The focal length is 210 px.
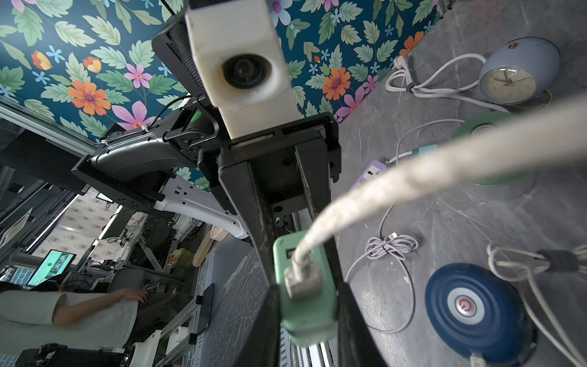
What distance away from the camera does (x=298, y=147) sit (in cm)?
13.0

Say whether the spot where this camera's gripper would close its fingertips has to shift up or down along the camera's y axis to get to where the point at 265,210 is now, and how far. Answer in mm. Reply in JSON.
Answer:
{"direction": "up", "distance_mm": 32}

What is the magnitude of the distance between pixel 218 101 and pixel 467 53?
2.067 ft

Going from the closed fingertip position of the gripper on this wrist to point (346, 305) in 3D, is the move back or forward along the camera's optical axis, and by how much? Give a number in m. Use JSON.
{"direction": "back", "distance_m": 0.022}

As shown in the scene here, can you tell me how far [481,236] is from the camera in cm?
30.8

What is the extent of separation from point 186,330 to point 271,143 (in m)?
0.937

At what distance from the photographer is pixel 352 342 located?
60 mm

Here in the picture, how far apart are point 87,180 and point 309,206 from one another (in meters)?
0.378

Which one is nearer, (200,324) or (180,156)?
(180,156)

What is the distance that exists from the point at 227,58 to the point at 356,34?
696 mm

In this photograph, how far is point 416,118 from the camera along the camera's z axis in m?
0.498

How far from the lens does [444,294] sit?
217 millimetres

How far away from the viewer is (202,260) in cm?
99.4

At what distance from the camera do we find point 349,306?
0.239 ft

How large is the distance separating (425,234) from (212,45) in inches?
16.04

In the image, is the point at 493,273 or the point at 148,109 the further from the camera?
the point at 148,109

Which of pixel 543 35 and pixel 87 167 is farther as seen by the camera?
pixel 543 35

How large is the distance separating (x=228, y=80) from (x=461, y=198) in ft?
1.347

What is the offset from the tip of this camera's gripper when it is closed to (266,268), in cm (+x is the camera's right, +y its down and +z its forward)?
(-2.0, -0.5, 1.6)

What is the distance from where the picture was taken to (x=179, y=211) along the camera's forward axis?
414mm

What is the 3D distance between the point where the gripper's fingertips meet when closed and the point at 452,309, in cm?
20.1

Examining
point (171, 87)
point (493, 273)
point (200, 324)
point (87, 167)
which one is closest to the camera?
point (493, 273)

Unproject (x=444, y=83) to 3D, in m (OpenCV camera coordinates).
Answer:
(0.336, -0.209, 0.487)

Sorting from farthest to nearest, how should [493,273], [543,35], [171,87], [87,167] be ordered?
1. [171,87]
2. [543,35]
3. [87,167]
4. [493,273]

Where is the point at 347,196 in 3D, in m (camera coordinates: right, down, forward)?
(0.012, 0.005, 0.057)

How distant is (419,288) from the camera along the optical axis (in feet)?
1.093

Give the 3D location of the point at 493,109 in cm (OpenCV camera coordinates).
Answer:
(35.1, -12.0, 37.9)
